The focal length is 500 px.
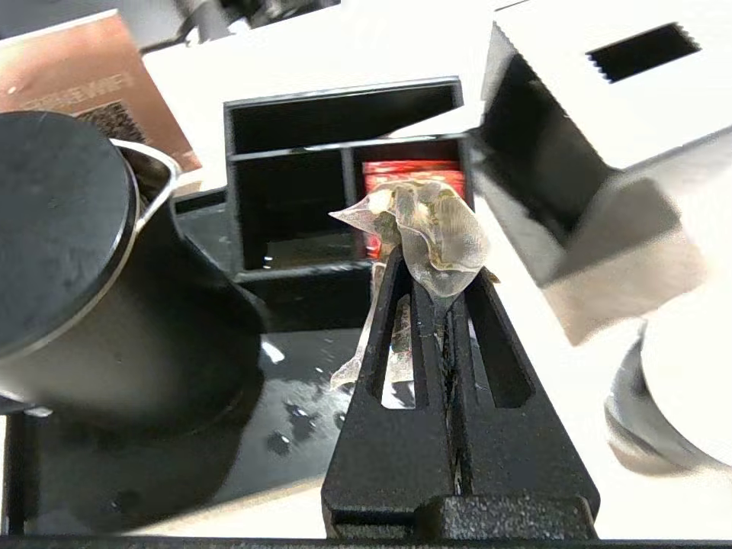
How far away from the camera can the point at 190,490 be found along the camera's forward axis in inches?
13.12

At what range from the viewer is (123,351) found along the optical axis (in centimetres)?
23.3

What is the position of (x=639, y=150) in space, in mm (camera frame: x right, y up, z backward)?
(142, 64, -249)

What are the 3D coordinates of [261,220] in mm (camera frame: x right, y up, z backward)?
(-76, 40, -371)

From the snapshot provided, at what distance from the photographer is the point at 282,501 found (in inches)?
13.23

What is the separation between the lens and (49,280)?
193mm

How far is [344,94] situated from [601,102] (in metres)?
0.160

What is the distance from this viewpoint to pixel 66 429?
1.164ft

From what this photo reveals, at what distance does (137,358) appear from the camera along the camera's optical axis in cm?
24.6

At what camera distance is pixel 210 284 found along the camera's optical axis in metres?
0.296

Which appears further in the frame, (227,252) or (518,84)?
(227,252)

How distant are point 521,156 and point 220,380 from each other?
24.8 centimetres

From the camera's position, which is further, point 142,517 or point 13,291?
point 142,517

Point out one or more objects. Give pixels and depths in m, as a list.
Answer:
- black tray [154,472]: 0.340 m
- divided box [299,206]: 0.373 m

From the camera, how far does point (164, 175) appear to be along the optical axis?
0.236 meters

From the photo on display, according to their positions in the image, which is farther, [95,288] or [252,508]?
[252,508]

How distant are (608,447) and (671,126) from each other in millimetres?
210

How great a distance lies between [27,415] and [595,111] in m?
0.422
